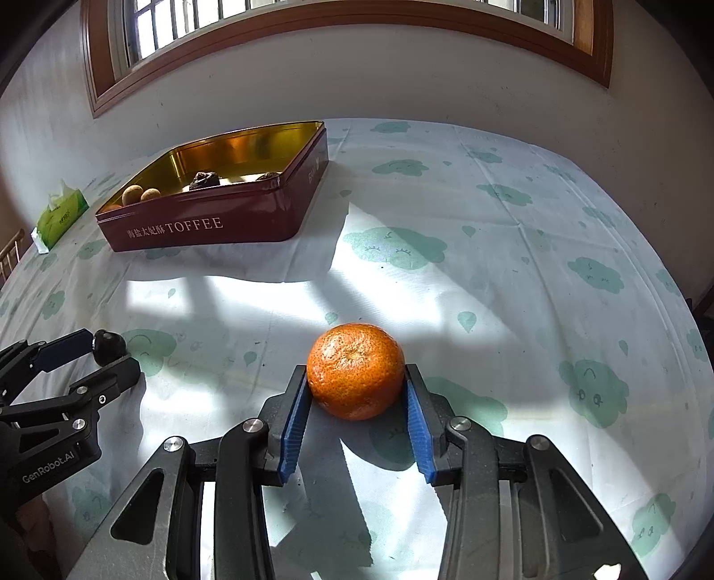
Depth of point (243, 83) from the viewer? 460 mm.
Let me know whether point (339, 340) is farther from the camera than 200 mm. True or false? False.
What is the distance between point (201, 229) and point (243, 83), measured point to point? 556 mm.
How far off is point (201, 229) from whoever took this picture? 193 mm.
